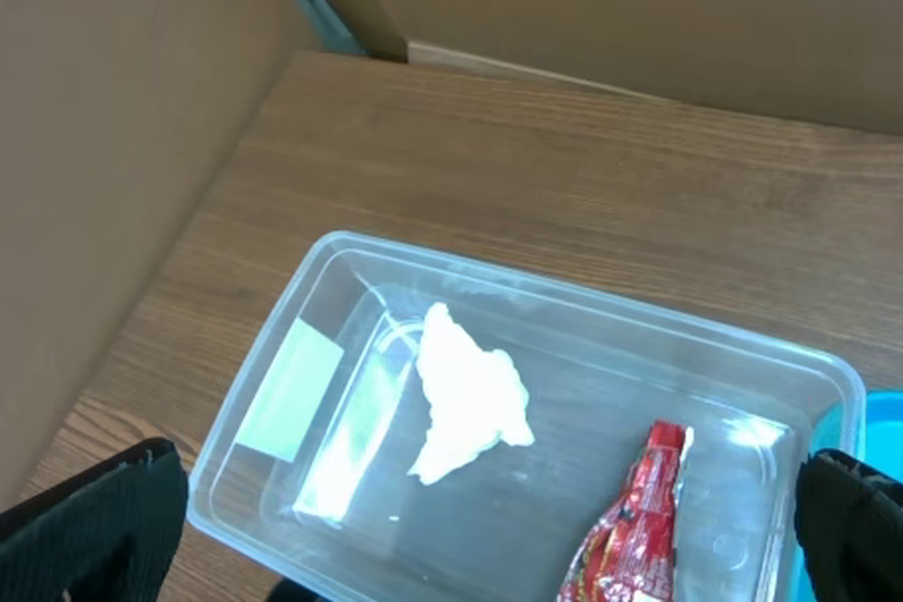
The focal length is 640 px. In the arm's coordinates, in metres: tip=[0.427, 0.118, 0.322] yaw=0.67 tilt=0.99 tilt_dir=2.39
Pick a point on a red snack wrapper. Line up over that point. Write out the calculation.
Red snack wrapper: pixel (621, 571)
Where the gripper would land: (604, 574)
Gap right in the image ≈ 0.009 m
Gap up in the image ≈ 0.002 m
Image right, in the arm's axes = (cos(yaw), sin(yaw)) = (cos(0.67), sin(0.67)) = (0.784, 0.621)
Image up, in the arm's axes = (-sin(yaw), cos(yaw)) = (-0.621, 0.784)
Move = gap right × image right + gap up × image up = 0.009 × (0.784, 0.621) + 0.002 × (-0.621, 0.784) = (0.006, 0.007) m
New position = tip + move = (0.427, 0.118) + (0.006, 0.007) = (0.433, 0.125) m
Length of the move = √(0.006² + 0.007²) = 0.009 m
Lined up before the move (within 0.02 m)? 0.009 < 0.02, so yes
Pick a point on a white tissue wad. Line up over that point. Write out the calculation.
White tissue wad: pixel (473, 385)
Where the gripper would land: (604, 574)
Gap right in the image ≈ -0.071 m
Gap up in the image ≈ 0.104 m
Image right, in the arm's axes = (cos(yaw), sin(yaw)) = (cos(0.67), sin(0.67)) = (0.784, 0.621)
Image up, in the arm's axes = (-sin(yaw), cos(yaw)) = (-0.621, 0.784)
Move = gap right × image right + gap up × image up = -0.071 × (0.784, 0.621) + 0.104 × (-0.621, 0.784) = (-0.120, 0.037) m
New position = tip + move = (0.427, 0.118) + (-0.120, 0.037) = (0.307, 0.155) m
Length of the move = √((-0.120)² + 0.037²) = 0.126 m
Lined up before the move (within 0.02 m)? 0.126 ≥ 0.02, so no
